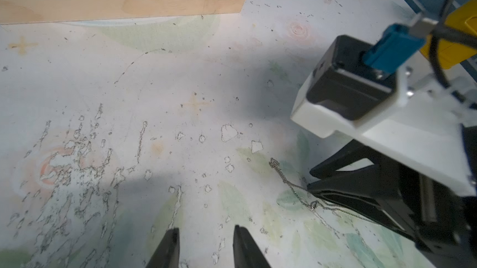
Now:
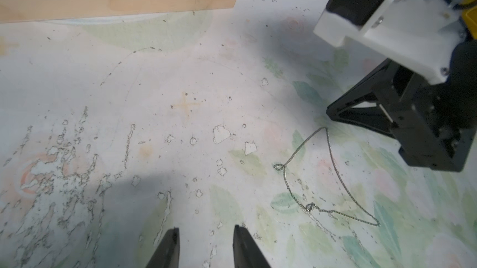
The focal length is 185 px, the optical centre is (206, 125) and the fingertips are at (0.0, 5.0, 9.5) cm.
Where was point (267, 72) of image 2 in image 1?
[273, 75]
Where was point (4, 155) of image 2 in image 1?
[25, 148]
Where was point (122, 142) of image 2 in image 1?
[135, 138]
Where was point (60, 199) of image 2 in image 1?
[77, 190]
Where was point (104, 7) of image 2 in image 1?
[118, 10]
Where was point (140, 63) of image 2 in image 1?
[151, 64]
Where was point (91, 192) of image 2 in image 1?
[106, 184]
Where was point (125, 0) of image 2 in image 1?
[138, 4]
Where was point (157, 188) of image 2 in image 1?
[168, 182]
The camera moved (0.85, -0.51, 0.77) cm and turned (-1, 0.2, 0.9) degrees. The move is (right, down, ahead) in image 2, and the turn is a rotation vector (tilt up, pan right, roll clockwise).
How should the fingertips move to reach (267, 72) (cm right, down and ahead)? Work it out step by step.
Same point in image 1: (273, 75)
Lens distortion: small
Without the rotation = (273, 75) rotated by (1, -0.2, -0.9) degrees = (272, 71)
Parallax in x = 272 - 267 = 5 px, too small to triangulate
Depth: about 24.9 cm
Right of the camera: about 8.3 cm
Down from the camera: about -6.6 cm
From the fingertips = (right, down, depth) - fingertips = (8.3, -6.6, 24.9) - (0.0, 5.0, 9.5) = (8.3, -11.6, 15.4) cm
Between the fingers? no
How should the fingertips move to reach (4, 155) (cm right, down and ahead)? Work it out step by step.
Same point in image 1: (25, 148)
Lens distortion: small
Without the rotation = (25, 148) rotated by (1, -0.2, -0.9) degrees = (24, 148)
Parallax in x = 24 - 4 = 20 px
Pixels from centre = 24 - 206 = -182 px
Depth = (focal length * move right - pixels from centre * move ahead) / parallax = (185 * 0.85 - (-182) * 0.77) / 20 = (157.25 - (-140.14)) / 20 = 297.39 / 20 = 14.9 cm
Right of the camera: about -16.2 cm
Down from the camera: about 2.2 cm
From the fingertips = (right, down, depth) - fingertips = (-16.2, 2.2, 14.9) - (0.0, 5.0, 9.5) = (-16.2, -2.8, 5.4) cm
Between the fingers? no
